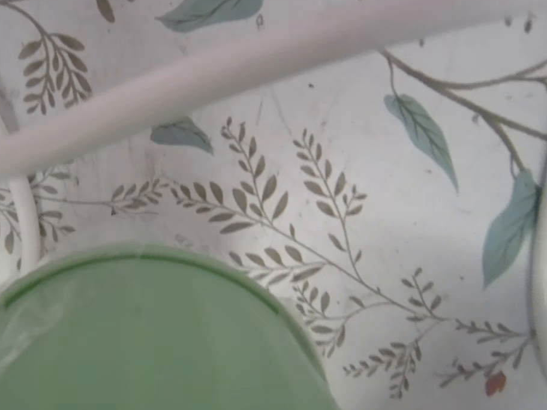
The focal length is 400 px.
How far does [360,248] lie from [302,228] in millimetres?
23

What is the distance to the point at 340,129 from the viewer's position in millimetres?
151

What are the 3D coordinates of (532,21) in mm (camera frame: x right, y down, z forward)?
(71, -49, 156)

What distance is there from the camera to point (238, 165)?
14.5 cm

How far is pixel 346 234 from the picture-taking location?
16.0 centimetres

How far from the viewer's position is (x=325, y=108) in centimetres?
14.8

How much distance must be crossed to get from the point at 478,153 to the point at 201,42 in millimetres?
98

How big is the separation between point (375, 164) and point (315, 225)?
0.087 feet

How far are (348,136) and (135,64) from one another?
0.244ft

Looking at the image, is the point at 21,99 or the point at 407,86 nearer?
the point at 21,99

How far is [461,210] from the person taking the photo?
0.17 meters

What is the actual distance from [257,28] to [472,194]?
90 mm

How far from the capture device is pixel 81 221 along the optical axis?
135mm

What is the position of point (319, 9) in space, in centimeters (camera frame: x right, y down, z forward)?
(1.1, -5.5, 14.1)

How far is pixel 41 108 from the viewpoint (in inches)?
4.92

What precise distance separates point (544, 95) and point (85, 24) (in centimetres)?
14.6

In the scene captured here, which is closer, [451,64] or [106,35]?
[106,35]

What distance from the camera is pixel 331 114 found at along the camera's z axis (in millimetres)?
149

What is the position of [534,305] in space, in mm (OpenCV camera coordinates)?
(91, 36, 181)

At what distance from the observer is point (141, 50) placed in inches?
5.13

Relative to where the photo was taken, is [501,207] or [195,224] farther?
[501,207]
